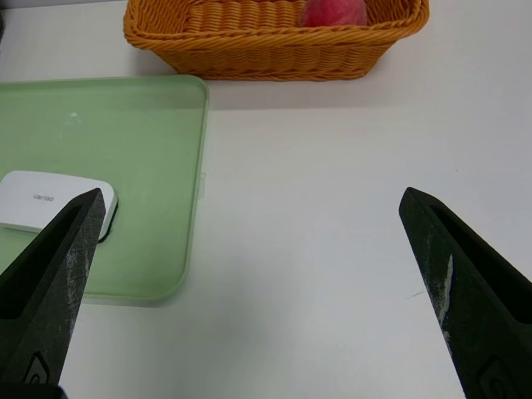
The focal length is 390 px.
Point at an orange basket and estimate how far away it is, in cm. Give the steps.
Location: (274, 41)
Endpoints: (127, 40), (397, 40)
Size in the image = 397 - 127 = 270 px
Real size ≈ 25.6 cm
Depth = focal length · real size / size in the image = 390 · 25.6 / 270 = 37.0 cm
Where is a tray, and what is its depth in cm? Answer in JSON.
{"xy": [167, 178], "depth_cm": 40.5}
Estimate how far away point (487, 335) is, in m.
0.077
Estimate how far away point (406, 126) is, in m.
0.398
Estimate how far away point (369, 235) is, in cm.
35.3
